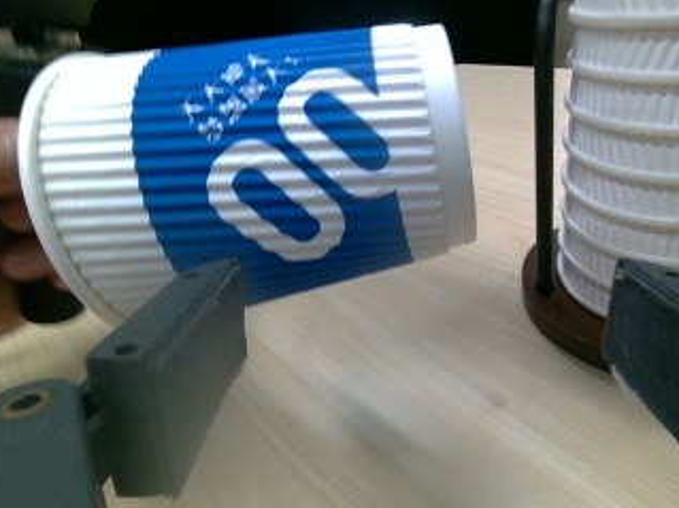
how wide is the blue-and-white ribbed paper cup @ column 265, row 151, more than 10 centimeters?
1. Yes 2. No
2
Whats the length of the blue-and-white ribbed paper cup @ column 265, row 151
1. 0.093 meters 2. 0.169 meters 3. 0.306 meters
1
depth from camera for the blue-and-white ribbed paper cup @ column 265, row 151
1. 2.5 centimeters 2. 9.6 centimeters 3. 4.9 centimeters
2
